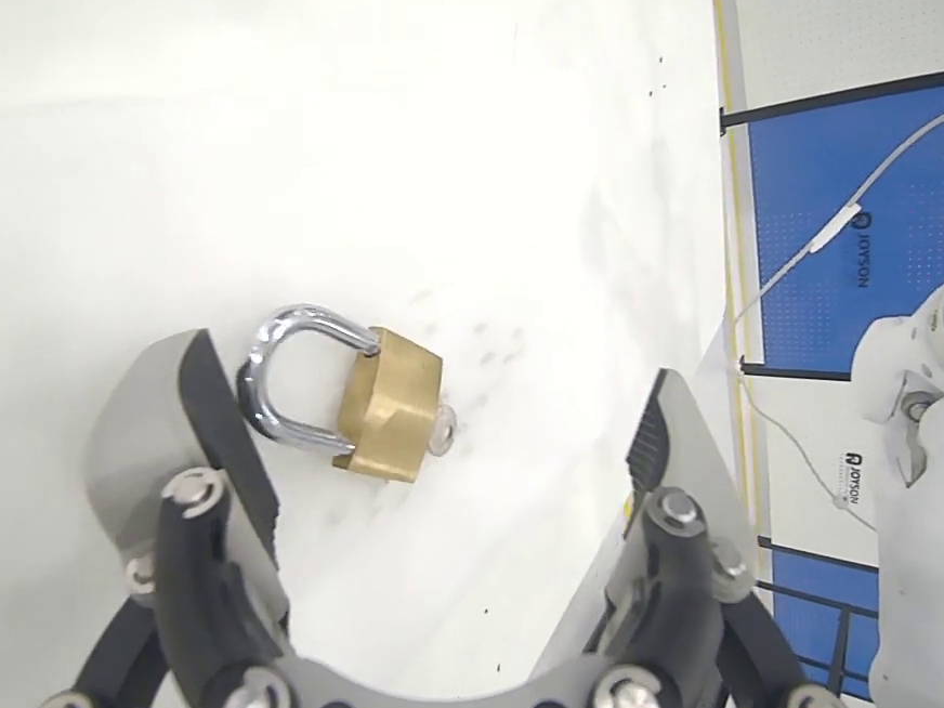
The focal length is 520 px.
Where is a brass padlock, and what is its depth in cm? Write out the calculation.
Pixel: (392, 418)
Opposite edges: (327, 451), (379, 328)
Apparent size = √((379 − 327)² + (451 − 328)²) = 134 px
Actual size ≈ 4.2 cm
Depth = focal length × actual size ÷ apparent size = 520 × 4.2 ÷ 134 = 16.3 cm
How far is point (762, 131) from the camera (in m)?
2.585
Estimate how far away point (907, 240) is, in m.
2.409
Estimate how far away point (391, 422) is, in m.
0.161
